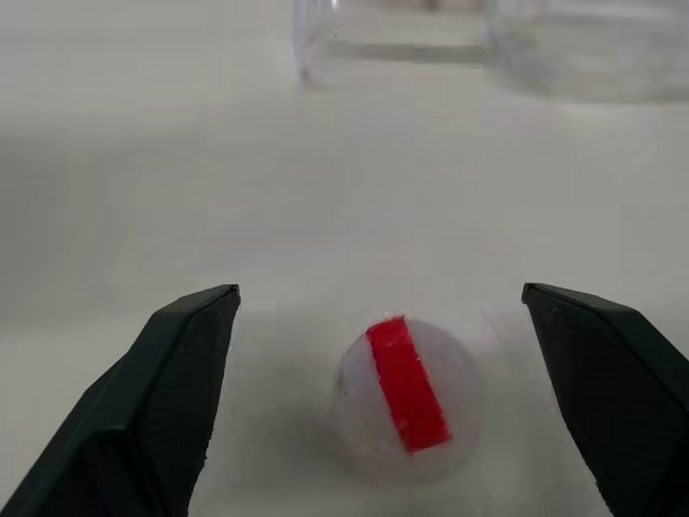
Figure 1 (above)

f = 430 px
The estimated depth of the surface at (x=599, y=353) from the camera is 73 millimetres.
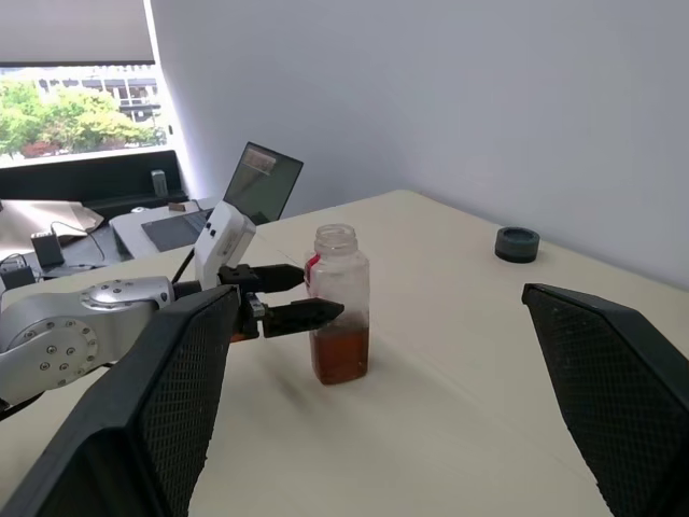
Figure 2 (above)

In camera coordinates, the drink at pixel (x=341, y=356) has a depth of 401 millimetres.
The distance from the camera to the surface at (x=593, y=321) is 76 millimetres.
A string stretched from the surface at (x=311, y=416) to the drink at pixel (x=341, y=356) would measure 59 millimetres.
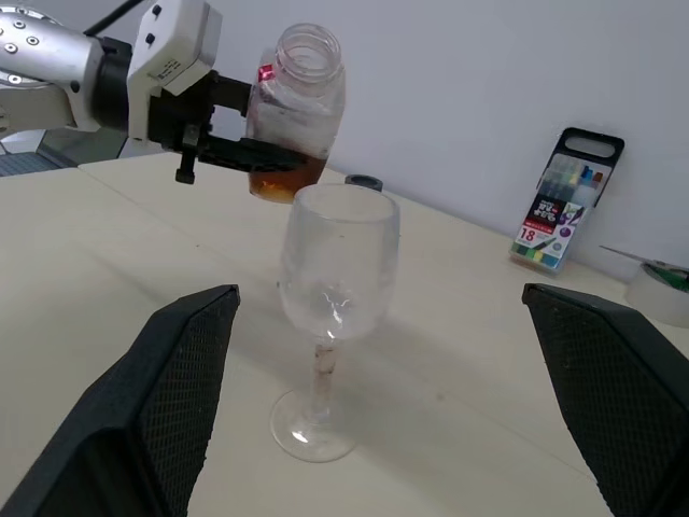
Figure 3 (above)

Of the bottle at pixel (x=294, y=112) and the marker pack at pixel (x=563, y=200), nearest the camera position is the bottle.
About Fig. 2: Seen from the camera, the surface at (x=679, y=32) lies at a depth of 489 millimetres.
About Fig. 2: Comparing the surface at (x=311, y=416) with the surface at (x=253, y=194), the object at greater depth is the surface at (x=253, y=194).
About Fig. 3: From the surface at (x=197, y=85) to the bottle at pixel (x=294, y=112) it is 59 millimetres.
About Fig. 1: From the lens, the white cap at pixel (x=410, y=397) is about 87 millimetres away.
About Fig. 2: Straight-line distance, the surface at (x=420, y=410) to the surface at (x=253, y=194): 726 millimetres.
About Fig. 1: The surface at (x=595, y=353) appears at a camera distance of 74 millimetres.
